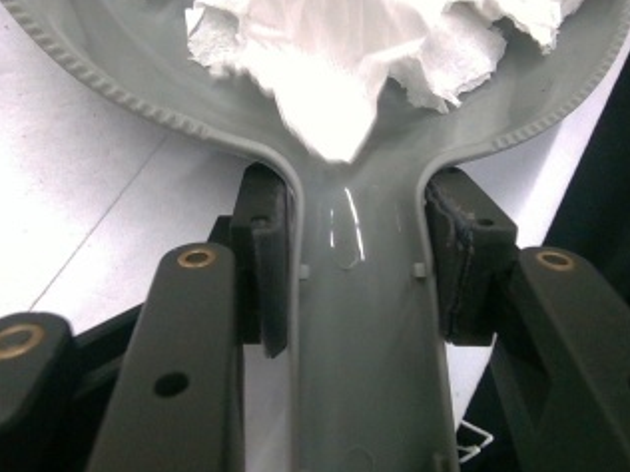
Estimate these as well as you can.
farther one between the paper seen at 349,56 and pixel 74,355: the paper seen at 349,56
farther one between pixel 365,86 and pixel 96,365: pixel 365,86
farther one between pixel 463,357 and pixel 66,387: pixel 463,357
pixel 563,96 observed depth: 10.4 centimeters
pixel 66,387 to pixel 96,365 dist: 1.0 centimeters
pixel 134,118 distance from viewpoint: 11.6 centimeters
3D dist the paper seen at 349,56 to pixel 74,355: 8.9 centimeters
